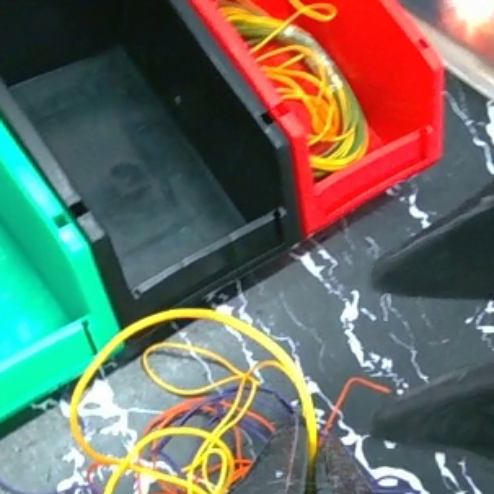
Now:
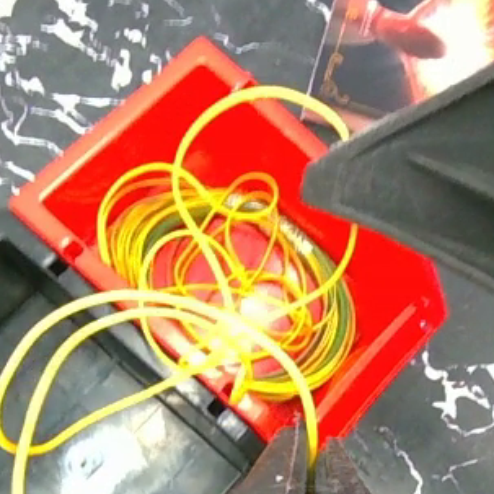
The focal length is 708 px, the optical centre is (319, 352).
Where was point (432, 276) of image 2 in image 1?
[439, 109]
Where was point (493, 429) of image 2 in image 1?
hidden
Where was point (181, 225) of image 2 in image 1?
[246, 37]
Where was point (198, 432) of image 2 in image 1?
[223, 189]
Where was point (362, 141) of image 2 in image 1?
out of view
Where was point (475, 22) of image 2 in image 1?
out of view
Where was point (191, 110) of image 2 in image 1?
out of view
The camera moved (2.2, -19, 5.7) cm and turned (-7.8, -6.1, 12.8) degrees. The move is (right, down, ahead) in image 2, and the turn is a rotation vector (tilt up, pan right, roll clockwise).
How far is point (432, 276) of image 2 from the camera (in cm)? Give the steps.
Match in image 1: (439, 109)
Lens distortion: small
Corrected for the turn = (439, 109) rotated by (7.8, 6.1, -12.8) degrees = (454, -42)
Disparity in y = -42 - 276 = -318 px
Pixels from centre = -42 - 352 = -394 px
Depth = (focal length · move down - pixels from centre · move ahead) / disparity = (708 · (-19) - (-394) · 5.7) / (-318) = (-13452 - (-2245.8)) / (-318) = -11206.2 / (-318) = 35.2 cm
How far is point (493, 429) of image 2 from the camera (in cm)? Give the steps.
Match in image 1: hidden, so can't triangulate
Depth by eye ≈ 40.3 cm
